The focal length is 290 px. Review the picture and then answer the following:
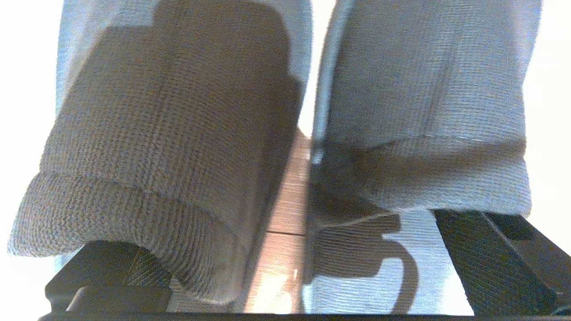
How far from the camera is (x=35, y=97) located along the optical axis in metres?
0.113

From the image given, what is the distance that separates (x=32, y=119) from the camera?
4.54 inches

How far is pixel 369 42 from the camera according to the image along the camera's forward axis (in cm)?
10.8

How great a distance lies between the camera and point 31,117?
0.115 meters

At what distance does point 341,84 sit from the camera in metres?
0.111

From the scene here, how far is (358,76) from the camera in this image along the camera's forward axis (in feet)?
0.355

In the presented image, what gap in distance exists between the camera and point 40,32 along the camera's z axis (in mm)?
110
